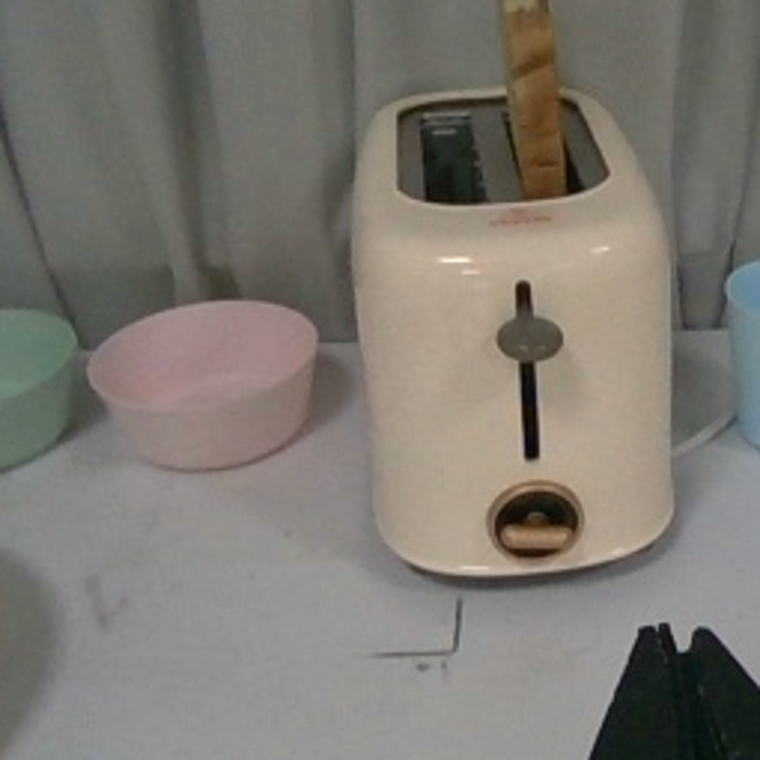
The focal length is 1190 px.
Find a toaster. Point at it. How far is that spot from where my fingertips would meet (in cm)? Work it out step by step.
Where the fingertips would meet: pixel (625, 651), depth ≈ 10.0 cm
Toaster: pixel (514, 317), depth ≈ 44.9 cm
Ahead = object depth - fingertip depth = 44.9 - 10.0 = 34.9 cm
Right of the fingertips ≈ -1.5 cm
Down from the fingertips ≈ -4.8 cm
Total distance = √(ahead² + right² + down²) = √(34.9² + (-1.5)² + (-4.8)²) = 35.3 cm
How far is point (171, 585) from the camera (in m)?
0.528
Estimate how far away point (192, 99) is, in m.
0.627
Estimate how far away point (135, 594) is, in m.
0.523
